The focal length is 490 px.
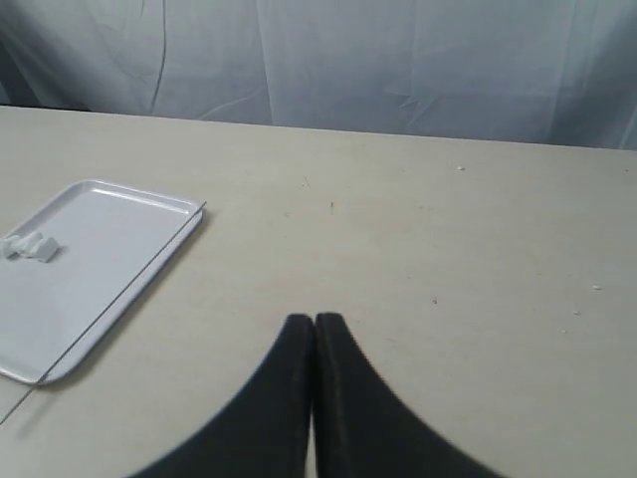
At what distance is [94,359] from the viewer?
0.45 m

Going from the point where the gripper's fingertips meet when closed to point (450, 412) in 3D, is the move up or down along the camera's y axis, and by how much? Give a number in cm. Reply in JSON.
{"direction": "down", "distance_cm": 12.6}

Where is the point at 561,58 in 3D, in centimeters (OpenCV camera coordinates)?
(35.7, -23.3, 72.3)

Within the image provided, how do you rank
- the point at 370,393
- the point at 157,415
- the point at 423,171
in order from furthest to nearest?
the point at 423,171
the point at 157,415
the point at 370,393

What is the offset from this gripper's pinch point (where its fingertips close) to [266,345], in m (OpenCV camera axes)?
(-0.047, 0.086, 0.334)

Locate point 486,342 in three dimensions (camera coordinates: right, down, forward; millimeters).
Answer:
(155, 114, 453)

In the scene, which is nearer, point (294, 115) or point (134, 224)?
point (134, 224)

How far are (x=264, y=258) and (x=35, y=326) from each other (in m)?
0.23

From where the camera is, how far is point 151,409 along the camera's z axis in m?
0.41

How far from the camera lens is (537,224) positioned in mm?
578

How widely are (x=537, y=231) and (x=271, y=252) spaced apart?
0.31 m

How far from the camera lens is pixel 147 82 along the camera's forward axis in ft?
3.08

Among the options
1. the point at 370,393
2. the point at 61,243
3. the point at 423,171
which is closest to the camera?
the point at 370,393

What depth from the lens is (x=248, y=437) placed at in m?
0.07

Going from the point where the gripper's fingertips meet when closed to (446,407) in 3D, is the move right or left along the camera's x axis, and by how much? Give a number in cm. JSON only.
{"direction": "right", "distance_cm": 10.6}

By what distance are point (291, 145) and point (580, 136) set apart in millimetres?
471

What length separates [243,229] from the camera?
0.58 meters

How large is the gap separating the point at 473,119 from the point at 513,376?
500mm

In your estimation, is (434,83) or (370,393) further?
(434,83)

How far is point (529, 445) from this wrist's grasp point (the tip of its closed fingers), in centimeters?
33.9

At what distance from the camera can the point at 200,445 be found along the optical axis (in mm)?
66

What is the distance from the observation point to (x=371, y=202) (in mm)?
613

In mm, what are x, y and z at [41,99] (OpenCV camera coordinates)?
(-601, -259, 1079)

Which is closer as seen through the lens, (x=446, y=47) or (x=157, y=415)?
(x=157, y=415)

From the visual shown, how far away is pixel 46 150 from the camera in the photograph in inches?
28.19

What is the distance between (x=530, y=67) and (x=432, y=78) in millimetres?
143

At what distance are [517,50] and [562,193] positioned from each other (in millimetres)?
241
